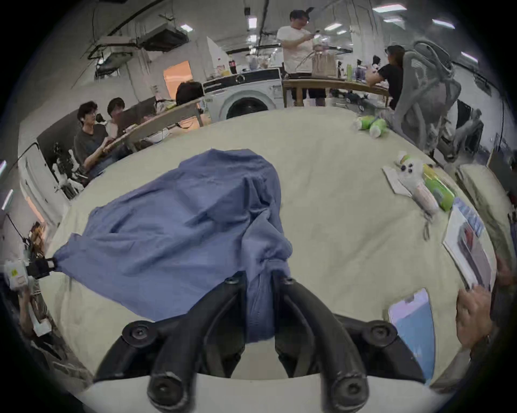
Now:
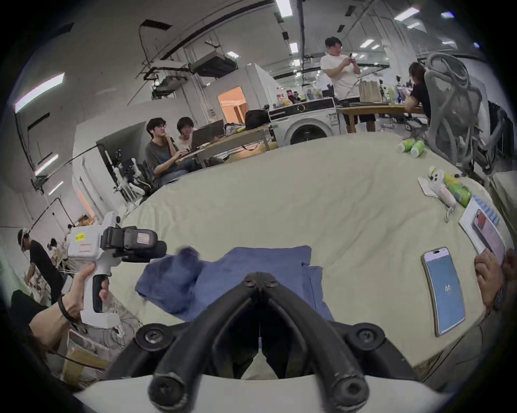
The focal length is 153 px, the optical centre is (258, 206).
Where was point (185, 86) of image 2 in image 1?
[129, 62]
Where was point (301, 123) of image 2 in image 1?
[240, 95]
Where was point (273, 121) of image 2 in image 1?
[207, 94]
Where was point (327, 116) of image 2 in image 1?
[270, 88]
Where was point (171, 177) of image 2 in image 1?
[100, 168]
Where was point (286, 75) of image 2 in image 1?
[240, 50]
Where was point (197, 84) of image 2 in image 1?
[143, 60]
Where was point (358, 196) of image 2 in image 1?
[286, 193]
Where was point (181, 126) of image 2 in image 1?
[112, 108]
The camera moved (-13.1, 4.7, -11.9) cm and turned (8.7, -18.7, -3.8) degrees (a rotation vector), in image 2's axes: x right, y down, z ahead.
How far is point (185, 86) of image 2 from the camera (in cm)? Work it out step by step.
Match in image 1: (129, 62)
Lens distortion: too large to triangulate
Depth ≈ 440.2 cm
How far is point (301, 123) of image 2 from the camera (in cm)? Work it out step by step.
Match in image 1: (240, 95)
Lens distortion: too large to triangulate
Depth ≈ 115.4 cm
